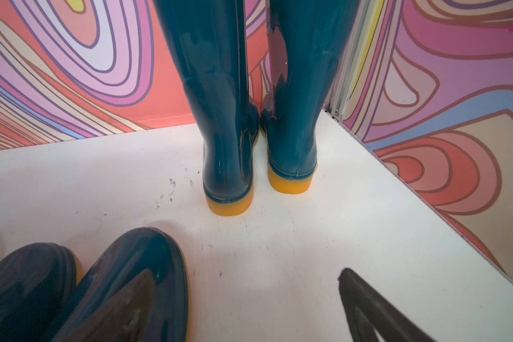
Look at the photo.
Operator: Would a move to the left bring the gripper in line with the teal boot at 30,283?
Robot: yep
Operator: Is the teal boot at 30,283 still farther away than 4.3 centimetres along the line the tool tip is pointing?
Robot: nope
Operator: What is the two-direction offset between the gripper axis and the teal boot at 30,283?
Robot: left 16.5 centimetres; down 4.8 centimetres
